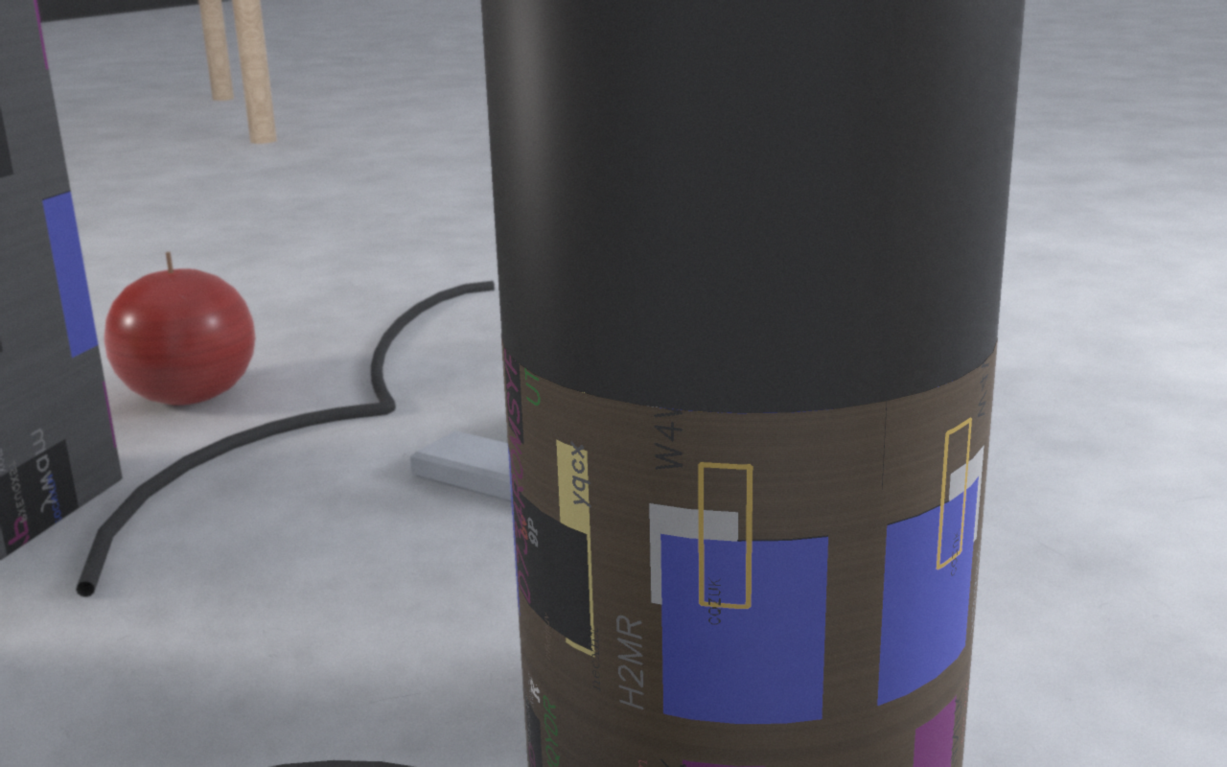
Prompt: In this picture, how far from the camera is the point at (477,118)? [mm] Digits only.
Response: 1482

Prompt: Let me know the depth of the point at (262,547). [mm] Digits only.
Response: 486

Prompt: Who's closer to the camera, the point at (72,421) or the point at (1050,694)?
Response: point at (1050,694)

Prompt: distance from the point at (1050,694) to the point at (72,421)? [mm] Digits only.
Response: 384

